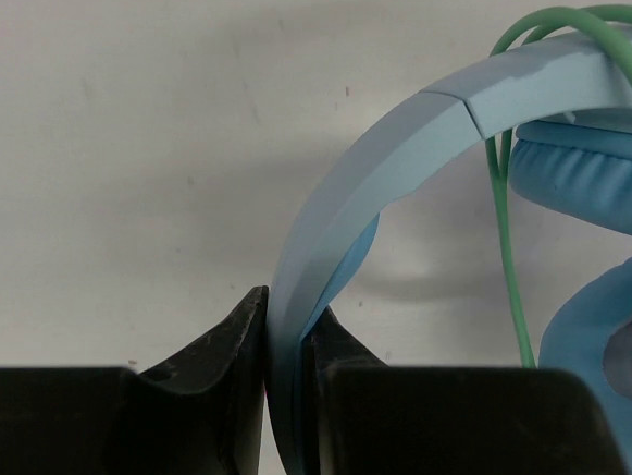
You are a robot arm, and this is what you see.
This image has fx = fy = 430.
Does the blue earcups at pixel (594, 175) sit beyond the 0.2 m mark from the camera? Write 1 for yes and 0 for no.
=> 0
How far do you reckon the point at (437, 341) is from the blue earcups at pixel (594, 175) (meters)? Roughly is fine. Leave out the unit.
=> 0.21
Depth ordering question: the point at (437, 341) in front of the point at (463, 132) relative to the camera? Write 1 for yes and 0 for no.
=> 0
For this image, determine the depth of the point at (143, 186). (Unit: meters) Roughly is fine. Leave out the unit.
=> 0.28
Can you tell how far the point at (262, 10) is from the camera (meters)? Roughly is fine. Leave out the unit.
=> 0.25
